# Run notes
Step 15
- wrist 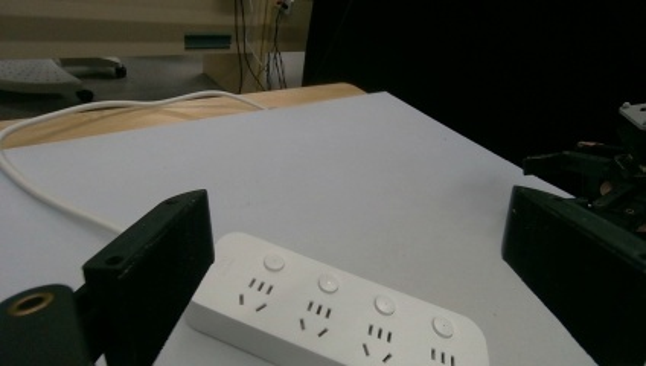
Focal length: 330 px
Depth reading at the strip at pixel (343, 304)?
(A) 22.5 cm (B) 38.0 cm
(A) 22.5 cm
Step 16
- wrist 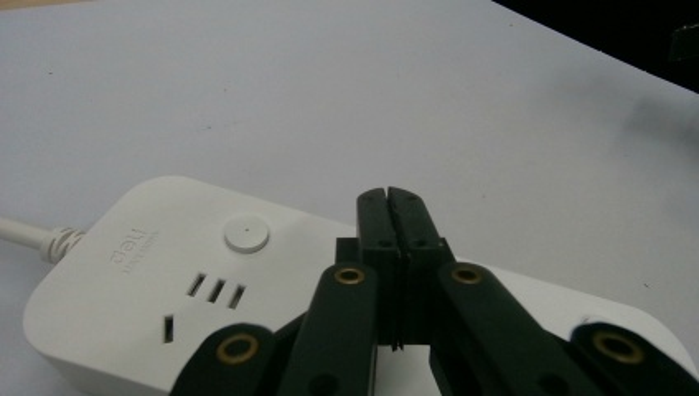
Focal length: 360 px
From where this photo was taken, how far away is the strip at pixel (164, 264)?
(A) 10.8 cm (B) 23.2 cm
(A) 10.8 cm
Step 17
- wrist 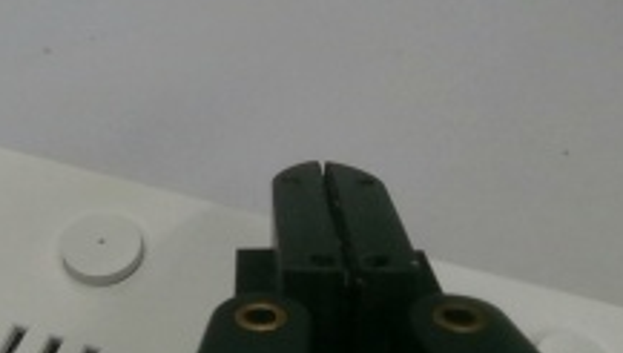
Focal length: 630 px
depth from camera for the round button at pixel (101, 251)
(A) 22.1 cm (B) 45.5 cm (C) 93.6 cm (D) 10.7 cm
(D) 10.7 cm
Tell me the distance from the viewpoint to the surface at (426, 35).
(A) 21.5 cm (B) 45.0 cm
(A) 21.5 cm
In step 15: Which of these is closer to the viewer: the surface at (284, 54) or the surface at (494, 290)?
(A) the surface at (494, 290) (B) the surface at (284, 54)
(A) the surface at (494, 290)
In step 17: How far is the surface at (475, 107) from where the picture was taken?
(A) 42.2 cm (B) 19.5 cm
(B) 19.5 cm
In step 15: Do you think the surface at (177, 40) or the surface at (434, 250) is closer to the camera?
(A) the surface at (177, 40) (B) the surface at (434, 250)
(B) the surface at (434, 250)
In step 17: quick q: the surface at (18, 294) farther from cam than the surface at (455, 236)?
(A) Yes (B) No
(B) No
